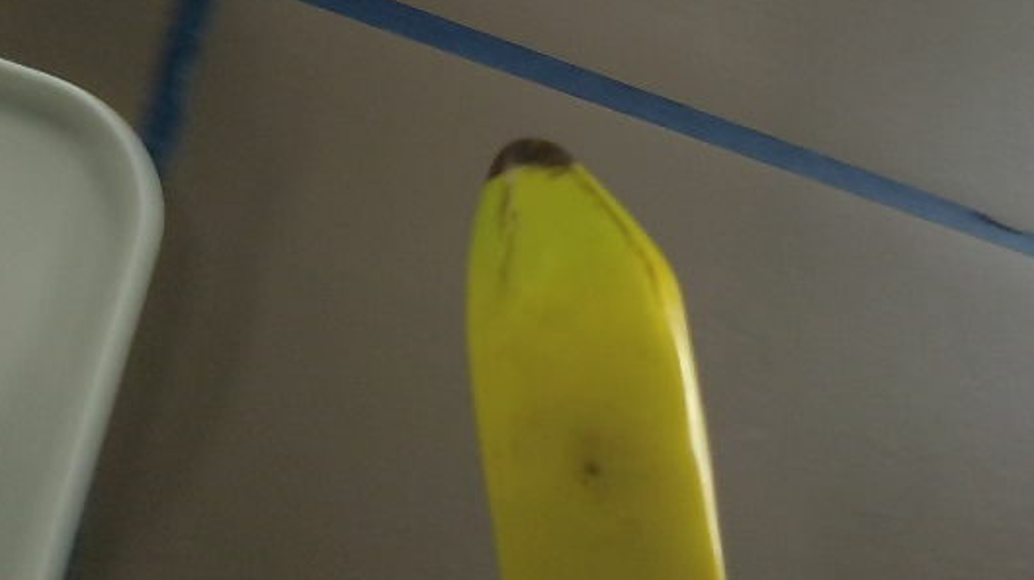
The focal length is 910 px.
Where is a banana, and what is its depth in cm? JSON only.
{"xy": [595, 450], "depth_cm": 11.4}
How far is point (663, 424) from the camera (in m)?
0.117
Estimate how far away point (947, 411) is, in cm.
35.9
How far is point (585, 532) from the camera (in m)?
0.113
